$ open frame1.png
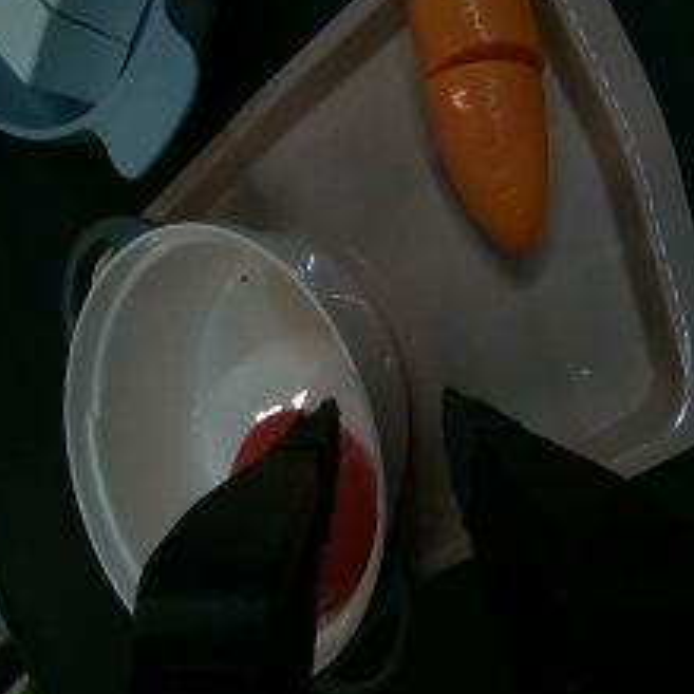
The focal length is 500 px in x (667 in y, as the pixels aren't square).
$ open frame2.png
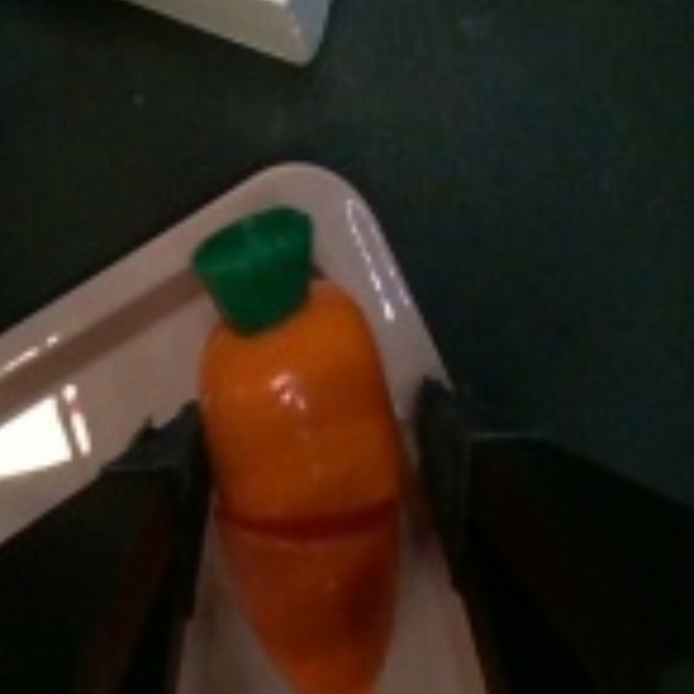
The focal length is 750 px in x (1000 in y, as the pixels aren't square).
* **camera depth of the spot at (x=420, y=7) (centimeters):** 14
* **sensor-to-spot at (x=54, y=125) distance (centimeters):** 14
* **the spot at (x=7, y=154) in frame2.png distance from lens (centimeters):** 14
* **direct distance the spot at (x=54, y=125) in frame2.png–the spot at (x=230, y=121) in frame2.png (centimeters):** 3
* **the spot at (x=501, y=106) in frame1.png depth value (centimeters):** 14
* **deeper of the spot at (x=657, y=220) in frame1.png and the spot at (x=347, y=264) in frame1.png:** spot at (x=347, y=264) in frame1.png
